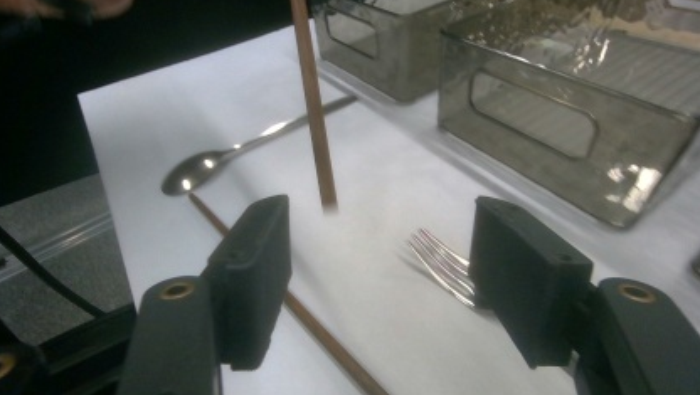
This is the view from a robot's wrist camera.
Give the depth of point (638,286) relative to the camera. Report lengths in inches.
=> Somewhere near 2.7 in.
Using depth, how far is point (147,76) from point (164,158)? Report lengths in inches.
=> Estimated: 7.1 in.
Point (256,175) is less than 20 in from camera, true?
=> Yes.
Point (256,175) from point (535,89), distance? Report lengths in inches.
=> Approximately 7.6 in.
What's the depth of point (379,288) in this frame? Report lengths in inches.
=> Roughly 7.8 in from the viewpoint.
